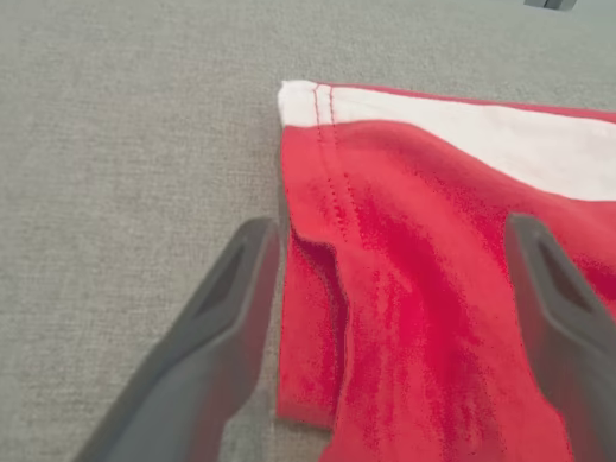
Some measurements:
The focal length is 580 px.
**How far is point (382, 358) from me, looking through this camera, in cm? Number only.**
14.3

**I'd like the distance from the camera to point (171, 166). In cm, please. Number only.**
20.0

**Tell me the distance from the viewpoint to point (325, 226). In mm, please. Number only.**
168

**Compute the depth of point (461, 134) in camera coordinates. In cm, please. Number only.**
19.4

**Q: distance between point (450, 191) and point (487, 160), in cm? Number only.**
2.8

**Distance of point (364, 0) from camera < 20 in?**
yes

